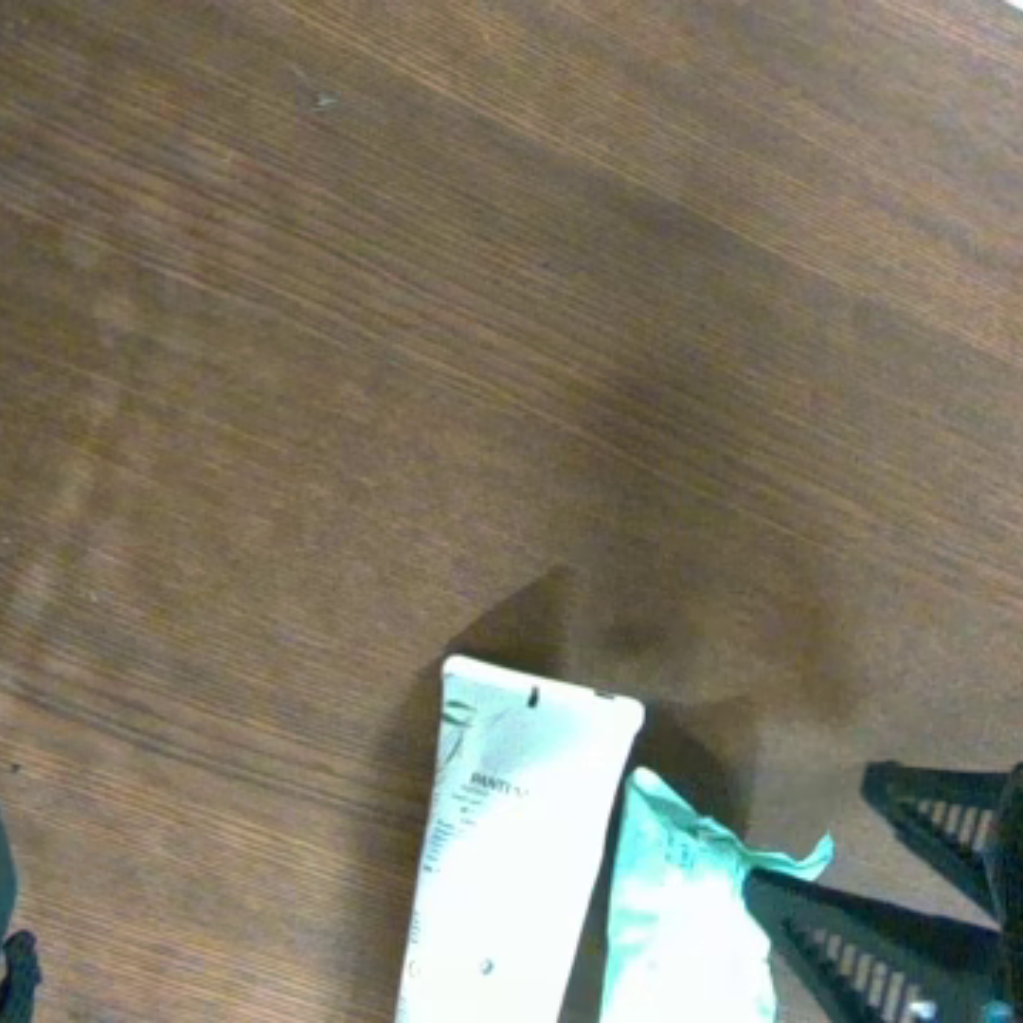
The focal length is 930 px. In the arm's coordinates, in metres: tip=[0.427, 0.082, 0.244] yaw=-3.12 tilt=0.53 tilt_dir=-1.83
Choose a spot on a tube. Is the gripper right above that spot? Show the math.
Tube: pixel (538, 734)
Spot straight below the gripper: (365, 635)
Gap right in the picture ≈ 0.059 m
Gap up in the picture ≈ -0.031 m
Picture right, in the arm's axes = (cos(yaw), sin(yaw)) = (cos(-3.12), sin(-3.12)) = (-1.000, -0.022)
Picture up, in the arm's axes = (-sin(yaw), cos(yaw)) = (0.022, -1.000)
Move = gap right × picture right + gap up × picture up = 0.059 × (-1.000, -0.022) + (-0.031) × (0.022, -1.000) = (-0.060, 0.030) m
New position = tip + move = (0.427, 0.082) + (-0.060, 0.030) = (0.367, 0.112) m
Length of the move = √((-0.060)² + 0.030²) = 0.067 m
Lined up (within 0.02 m)? 0.067 ≥ 0.02, so no
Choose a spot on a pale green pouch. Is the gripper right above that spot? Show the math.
Pale green pouch: pixel (689, 976)
Spot straight below the gripper: (365, 635)
Gap right in the picture ≈ 0.114 m
Gap up in the picture ≈ -0.117 m
Picture right, in the arm's axes = (cos(yaw), sin(yaw)) = (cos(-3.12), sin(-3.12)) = (-1.000, -0.022)
Picture up, in the arm's axes = (-sin(yaw), cos(yaw)) = (0.022, -1.000)
Move = gap right × picture right + gap up × picture up = 0.114 × (-1.000, -0.022) + (-0.117) × (0.022, -1.000) = (-0.117, 0.114) m
New position = tip + move = (0.427, 0.082) + (-0.117, 0.114) = (0.310, 0.196) m
Length of the move = √((-0.117)² + 0.114²) = 0.163 m
Lined up (within 0.02 m)? 0.163 ≥ 0.02, so no
